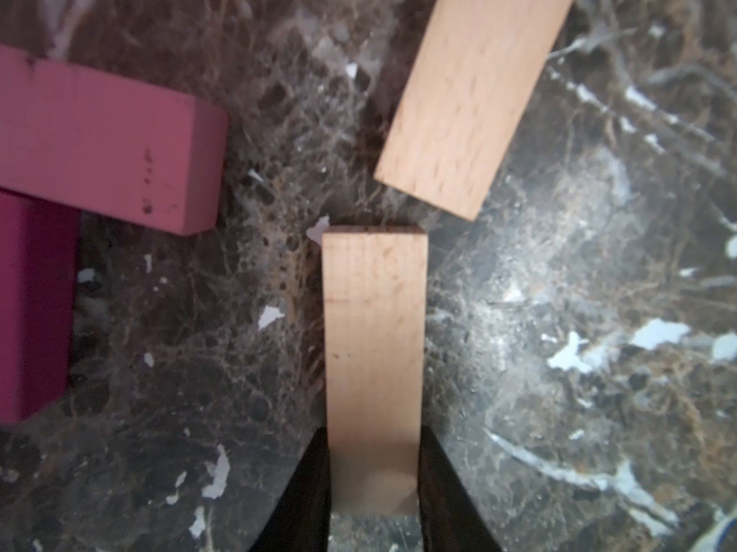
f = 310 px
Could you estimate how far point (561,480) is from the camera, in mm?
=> 101
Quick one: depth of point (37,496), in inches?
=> 4.5
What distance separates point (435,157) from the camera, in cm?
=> 6.6
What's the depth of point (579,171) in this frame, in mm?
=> 78
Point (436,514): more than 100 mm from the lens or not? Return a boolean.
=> false
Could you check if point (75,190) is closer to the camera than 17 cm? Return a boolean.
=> true
